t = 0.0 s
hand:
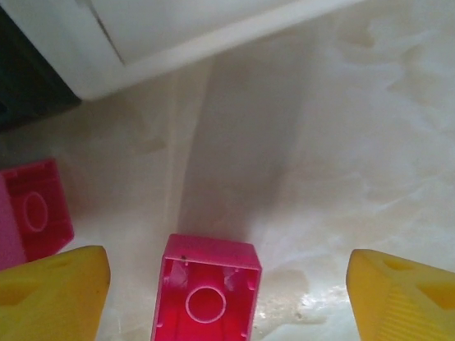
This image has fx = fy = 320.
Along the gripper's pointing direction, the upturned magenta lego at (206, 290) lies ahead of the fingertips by 0.8 cm.
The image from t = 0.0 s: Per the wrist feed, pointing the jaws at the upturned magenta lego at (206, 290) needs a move down.
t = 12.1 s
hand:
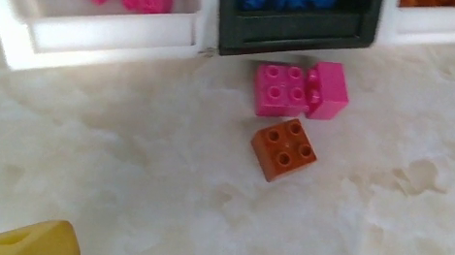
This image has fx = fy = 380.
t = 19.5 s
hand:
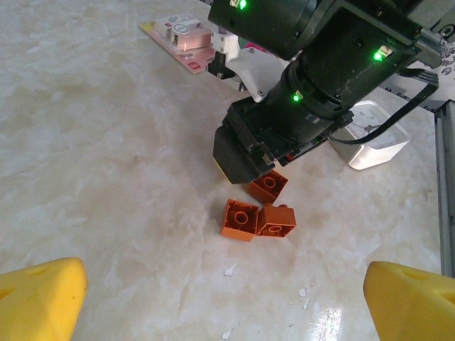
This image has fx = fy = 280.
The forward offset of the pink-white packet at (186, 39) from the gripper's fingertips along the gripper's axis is 39.4 cm.
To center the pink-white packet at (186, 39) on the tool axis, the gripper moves 5.8 cm to the left and 6.9 cm up.
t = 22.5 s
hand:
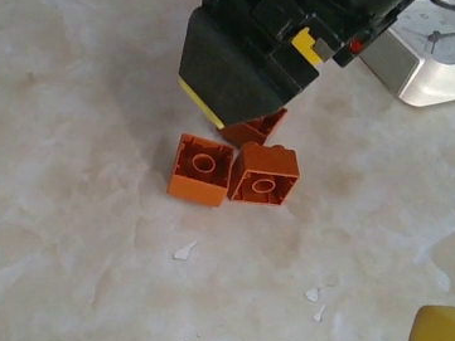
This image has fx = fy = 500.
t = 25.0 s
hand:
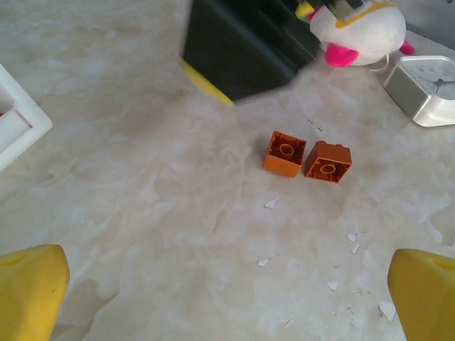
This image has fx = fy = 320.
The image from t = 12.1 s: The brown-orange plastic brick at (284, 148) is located 15.1 cm from the end effector's fingertips.
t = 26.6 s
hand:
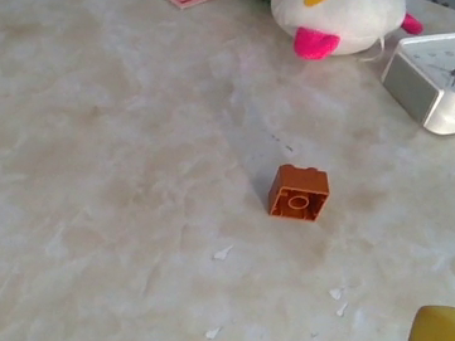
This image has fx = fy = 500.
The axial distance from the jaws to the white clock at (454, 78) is 32.3 cm.
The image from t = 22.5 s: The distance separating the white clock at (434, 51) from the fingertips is 35.1 cm.
